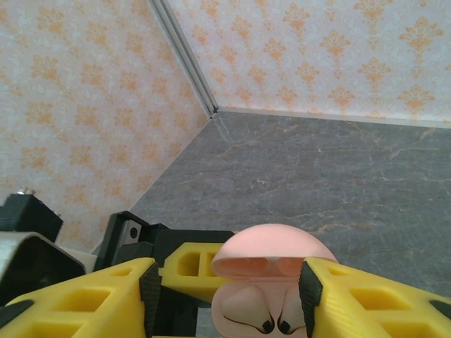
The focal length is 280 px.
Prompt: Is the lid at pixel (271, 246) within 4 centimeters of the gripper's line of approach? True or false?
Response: True

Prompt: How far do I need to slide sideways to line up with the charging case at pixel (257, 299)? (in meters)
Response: About 0.011 meters right.

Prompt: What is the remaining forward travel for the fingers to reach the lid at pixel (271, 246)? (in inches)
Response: Roughly 0.3 inches ahead of the tips.

